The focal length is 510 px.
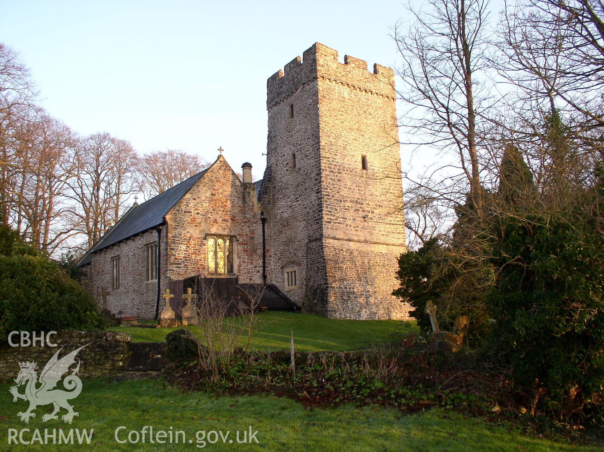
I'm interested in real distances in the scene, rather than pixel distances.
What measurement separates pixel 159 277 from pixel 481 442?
15.4m

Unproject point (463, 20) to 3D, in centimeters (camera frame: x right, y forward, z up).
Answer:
(416, 1312, 531)

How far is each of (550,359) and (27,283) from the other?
1057 cm

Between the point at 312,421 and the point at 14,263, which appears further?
the point at 14,263

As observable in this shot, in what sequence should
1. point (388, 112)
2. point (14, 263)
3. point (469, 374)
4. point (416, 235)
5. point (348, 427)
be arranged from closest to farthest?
point (348, 427)
point (469, 374)
point (14, 263)
point (416, 235)
point (388, 112)

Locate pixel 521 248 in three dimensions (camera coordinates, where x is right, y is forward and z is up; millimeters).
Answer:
(3621, 8375, -363)

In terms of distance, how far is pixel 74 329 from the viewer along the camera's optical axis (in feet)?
36.2

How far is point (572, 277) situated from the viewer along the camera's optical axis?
7758 millimetres

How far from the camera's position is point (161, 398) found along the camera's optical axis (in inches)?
373

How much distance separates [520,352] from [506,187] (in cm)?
297

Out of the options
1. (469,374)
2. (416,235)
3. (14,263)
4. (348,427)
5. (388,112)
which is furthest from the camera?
(388,112)

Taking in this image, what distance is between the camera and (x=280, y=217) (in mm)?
23141

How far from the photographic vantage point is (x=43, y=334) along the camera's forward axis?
1074cm

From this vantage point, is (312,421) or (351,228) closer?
(312,421)

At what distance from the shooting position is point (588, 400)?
789 cm

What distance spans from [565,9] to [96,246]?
1033 inches

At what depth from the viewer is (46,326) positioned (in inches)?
427

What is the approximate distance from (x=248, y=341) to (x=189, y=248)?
1025cm

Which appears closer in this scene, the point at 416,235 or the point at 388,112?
the point at 416,235

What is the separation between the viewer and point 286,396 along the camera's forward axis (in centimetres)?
934

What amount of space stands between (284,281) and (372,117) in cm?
866

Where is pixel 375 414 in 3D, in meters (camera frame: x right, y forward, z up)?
(1.19, 8.30, -3.08)

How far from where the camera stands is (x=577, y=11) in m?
9.60
